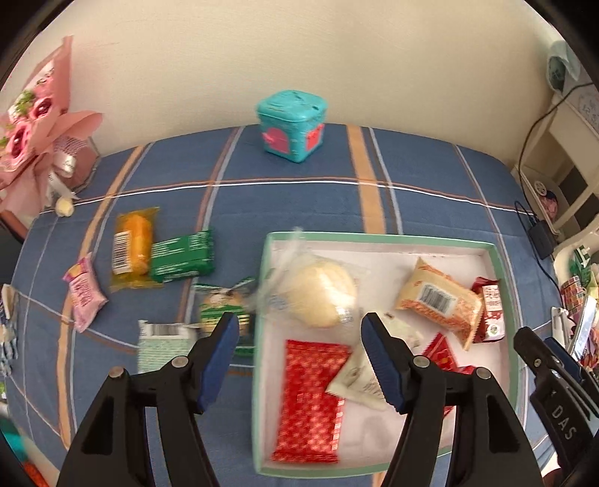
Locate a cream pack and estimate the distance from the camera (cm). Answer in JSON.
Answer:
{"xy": [364, 378], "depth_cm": 17.0}

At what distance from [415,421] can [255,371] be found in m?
0.150

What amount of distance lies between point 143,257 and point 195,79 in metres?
0.342

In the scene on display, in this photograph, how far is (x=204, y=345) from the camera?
0.082m

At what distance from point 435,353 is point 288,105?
0.326 metres

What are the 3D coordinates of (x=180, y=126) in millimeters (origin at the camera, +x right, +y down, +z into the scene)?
(-251, -278, 383)

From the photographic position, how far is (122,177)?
0.324 m

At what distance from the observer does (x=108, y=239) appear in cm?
26.1

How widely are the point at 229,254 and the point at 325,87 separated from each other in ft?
1.109

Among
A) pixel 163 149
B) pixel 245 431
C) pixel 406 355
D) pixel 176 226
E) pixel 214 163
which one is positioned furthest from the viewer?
pixel 163 149

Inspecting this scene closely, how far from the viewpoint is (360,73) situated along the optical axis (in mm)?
300

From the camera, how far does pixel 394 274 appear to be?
23.5 cm

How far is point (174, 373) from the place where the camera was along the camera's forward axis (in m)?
0.065

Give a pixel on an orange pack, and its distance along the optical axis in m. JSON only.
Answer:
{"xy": [438, 302], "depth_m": 0.187}

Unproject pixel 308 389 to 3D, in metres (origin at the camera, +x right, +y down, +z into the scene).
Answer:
(0.009, 0.116, 0.179)

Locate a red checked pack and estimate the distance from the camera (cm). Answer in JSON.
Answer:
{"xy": [311, 400], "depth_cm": 17.4}

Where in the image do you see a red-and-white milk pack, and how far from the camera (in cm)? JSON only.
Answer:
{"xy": [491, 313], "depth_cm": 18.7}

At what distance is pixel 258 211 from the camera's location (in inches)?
10.73

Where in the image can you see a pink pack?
(82, 296)

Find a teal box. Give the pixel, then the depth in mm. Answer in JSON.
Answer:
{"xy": [291, 123], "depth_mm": 255}

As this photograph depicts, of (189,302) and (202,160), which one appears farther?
(202,160)

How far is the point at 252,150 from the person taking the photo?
1.085ft

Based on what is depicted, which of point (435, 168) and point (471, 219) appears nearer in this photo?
point (471, 219)
